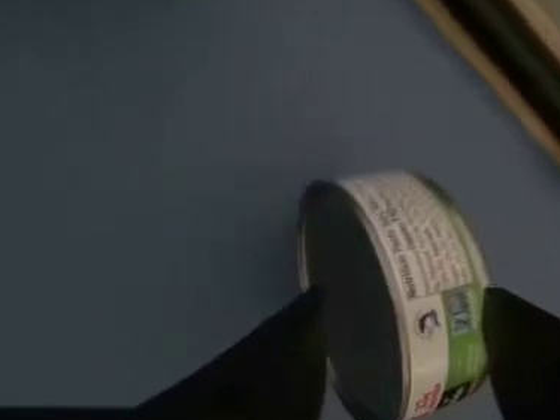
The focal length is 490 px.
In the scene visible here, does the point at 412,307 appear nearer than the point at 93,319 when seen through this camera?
Yes

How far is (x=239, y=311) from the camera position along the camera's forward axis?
197 millimetres

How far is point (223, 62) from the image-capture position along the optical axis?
7.62 inches

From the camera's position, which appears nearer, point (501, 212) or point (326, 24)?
point (326, 24)

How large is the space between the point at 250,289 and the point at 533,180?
0.491ft

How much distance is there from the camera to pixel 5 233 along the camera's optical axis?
0.179 metres

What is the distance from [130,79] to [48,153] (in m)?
0.038

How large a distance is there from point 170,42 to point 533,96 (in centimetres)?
16.8

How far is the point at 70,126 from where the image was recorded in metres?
0.183

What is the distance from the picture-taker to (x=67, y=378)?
184 mm

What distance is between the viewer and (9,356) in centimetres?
18.0

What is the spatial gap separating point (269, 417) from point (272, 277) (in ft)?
0.453

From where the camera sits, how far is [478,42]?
21.8cm

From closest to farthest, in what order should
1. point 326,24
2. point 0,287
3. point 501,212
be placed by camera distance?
point 0,287
point 326,24
point 501,212

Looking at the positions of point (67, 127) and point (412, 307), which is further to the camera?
point (67, 127)

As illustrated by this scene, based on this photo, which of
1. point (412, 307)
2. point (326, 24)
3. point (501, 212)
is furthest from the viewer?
point (501, 212)

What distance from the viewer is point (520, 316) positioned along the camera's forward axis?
0.080 m

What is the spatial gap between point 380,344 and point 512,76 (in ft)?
0.563

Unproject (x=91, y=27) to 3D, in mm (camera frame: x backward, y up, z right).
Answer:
(-184, 64, -65)

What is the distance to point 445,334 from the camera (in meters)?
0.104

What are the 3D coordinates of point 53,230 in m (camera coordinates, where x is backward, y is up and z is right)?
(-0.182, -0.007, -0.077)

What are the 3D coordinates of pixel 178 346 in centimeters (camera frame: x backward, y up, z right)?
(-19.2, -5.2, -3.8)

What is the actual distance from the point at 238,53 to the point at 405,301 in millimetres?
130
